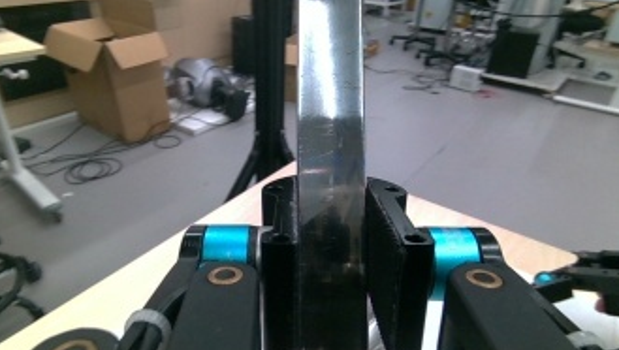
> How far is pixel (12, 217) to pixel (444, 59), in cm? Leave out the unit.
350.3
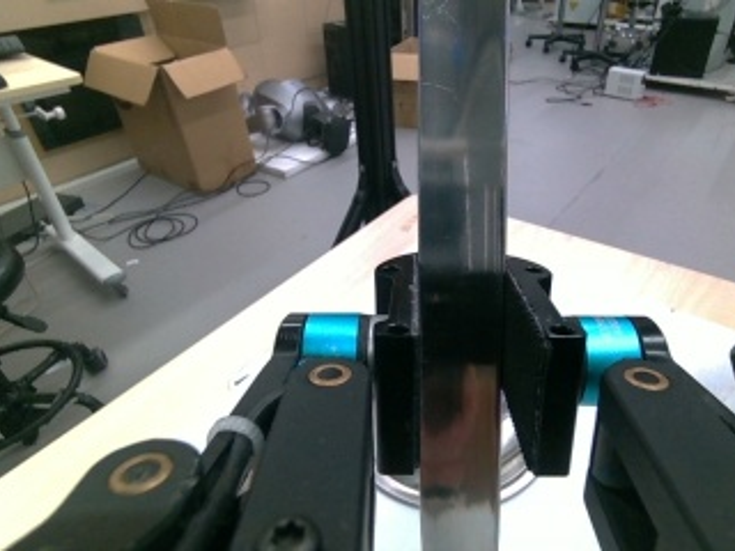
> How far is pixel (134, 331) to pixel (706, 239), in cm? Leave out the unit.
182.4
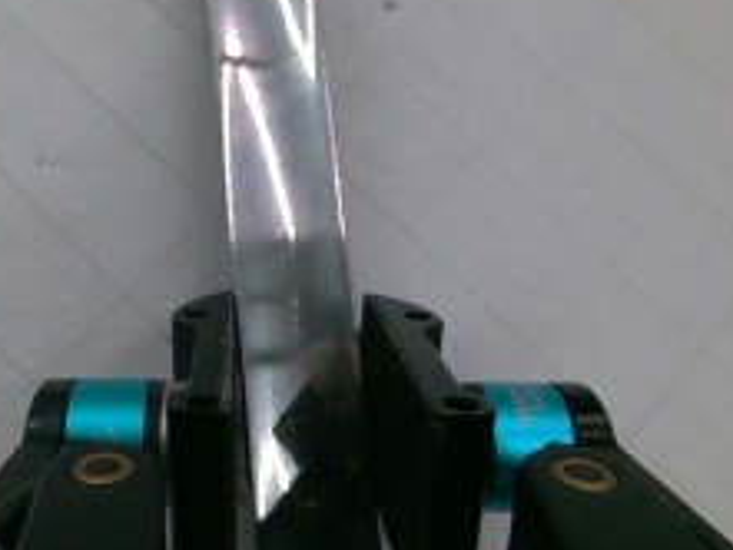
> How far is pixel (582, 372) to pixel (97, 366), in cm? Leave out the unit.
7.6
